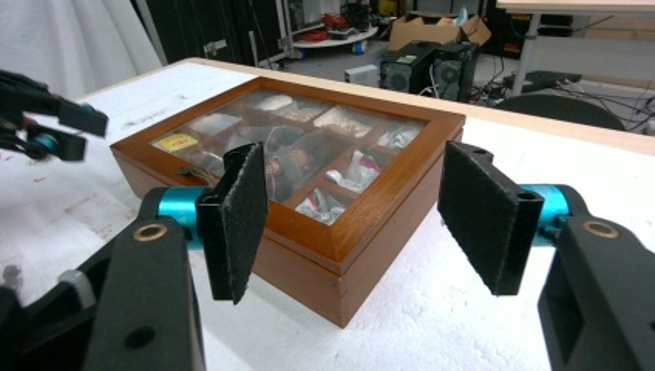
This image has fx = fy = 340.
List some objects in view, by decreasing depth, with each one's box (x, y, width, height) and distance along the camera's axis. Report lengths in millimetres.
- cardboard box: [388, 12, 103, 39], 2217 mm
- black speaker: [431, 43, 48, 59], 1584 mm
- black speaker: [380, 42, 60, 52], 1545 mm
- black chair: [494, 94, 132, 37], 899 mm
- yellow packet: [159, 133, 39, 18], 317 mm
- brown wooden box: [111, 77, 354, 251], 182 mm

